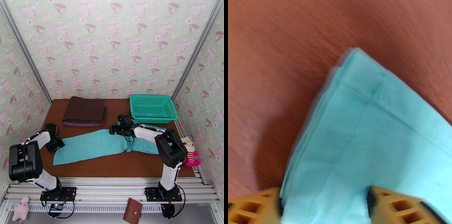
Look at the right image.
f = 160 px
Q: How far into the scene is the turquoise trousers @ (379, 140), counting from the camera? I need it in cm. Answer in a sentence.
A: The depth of the turquoise trousers @ (379, 140) is 8.0 cm.
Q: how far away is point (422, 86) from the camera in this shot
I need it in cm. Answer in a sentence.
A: From the lens, point (422, 86) is about 7.5 cm away.
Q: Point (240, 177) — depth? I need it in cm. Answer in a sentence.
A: Point (240, 177) sits 8.0 cm from the camera.
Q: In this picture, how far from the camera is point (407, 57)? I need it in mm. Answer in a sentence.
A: Point (407, 57) appears at a camera distance of 70 mm.
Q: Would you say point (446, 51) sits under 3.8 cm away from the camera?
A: no
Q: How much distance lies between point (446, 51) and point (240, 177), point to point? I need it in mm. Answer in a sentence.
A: Between point (446, 51) and point (240, 177), the distance is 154 mm.
